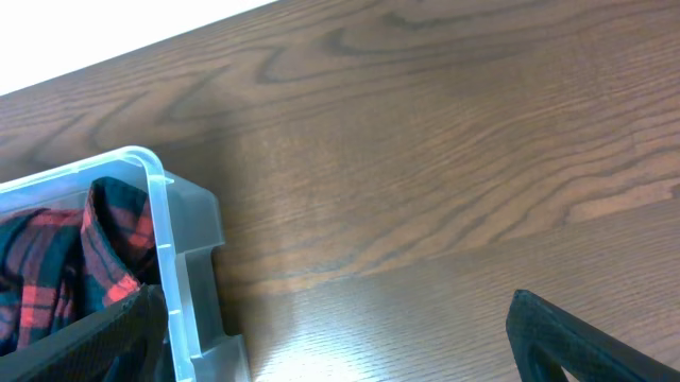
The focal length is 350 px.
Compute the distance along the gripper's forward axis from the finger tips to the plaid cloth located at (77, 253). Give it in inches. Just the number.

5.7

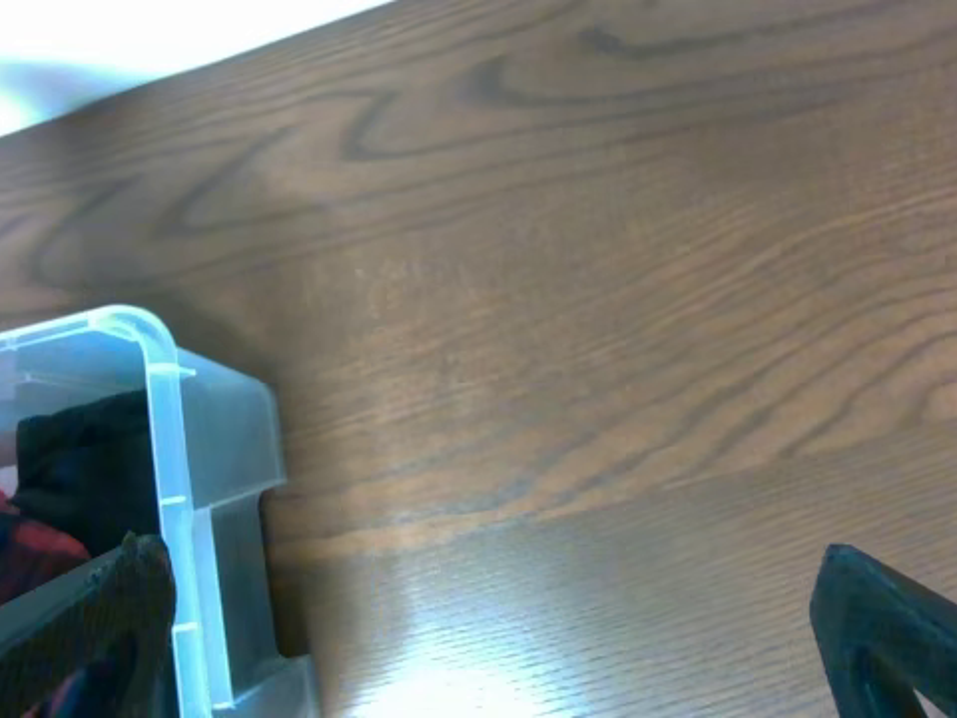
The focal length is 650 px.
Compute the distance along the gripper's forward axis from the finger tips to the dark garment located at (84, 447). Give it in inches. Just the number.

9.4

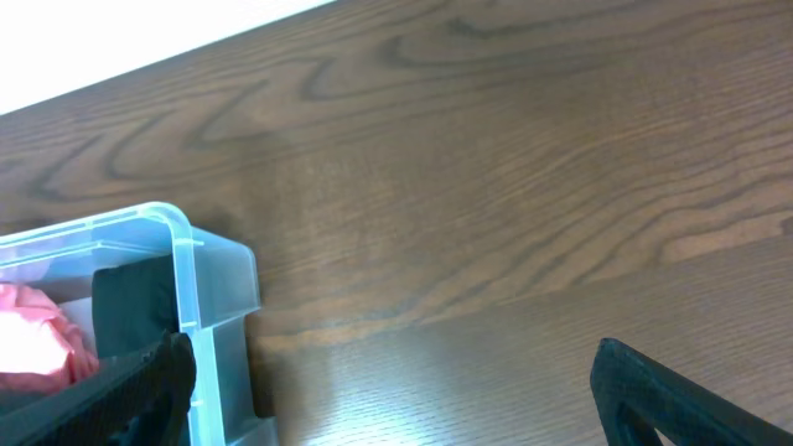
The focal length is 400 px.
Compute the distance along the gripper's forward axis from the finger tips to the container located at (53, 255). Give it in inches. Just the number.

8.4

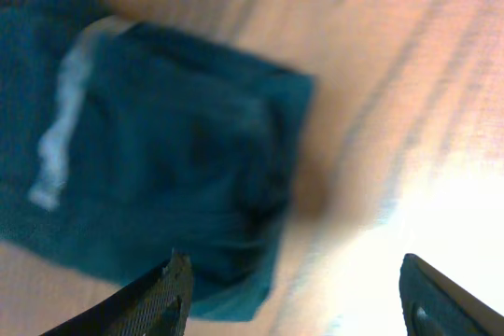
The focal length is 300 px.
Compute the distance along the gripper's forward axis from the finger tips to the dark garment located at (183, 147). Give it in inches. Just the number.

1.0

